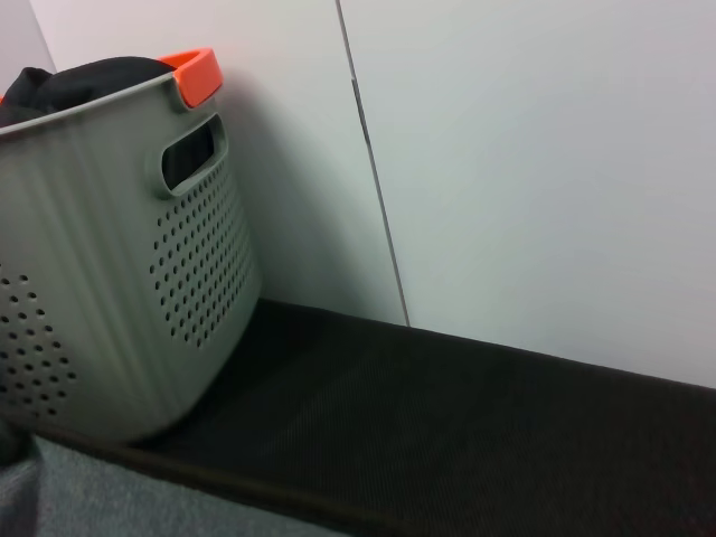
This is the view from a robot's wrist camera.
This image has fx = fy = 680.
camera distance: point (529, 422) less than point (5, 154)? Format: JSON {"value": false}
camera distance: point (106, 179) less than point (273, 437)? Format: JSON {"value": true}
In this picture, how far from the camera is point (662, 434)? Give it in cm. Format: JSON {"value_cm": 43.6}
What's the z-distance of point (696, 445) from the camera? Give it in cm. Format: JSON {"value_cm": 42.5}
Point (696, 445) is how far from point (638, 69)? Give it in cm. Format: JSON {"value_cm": 23.2}
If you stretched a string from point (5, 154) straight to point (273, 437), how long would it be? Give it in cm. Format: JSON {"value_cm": 24.7}
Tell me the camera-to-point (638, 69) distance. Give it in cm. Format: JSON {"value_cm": 39.7}
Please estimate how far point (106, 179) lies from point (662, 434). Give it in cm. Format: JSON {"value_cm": 37.5}
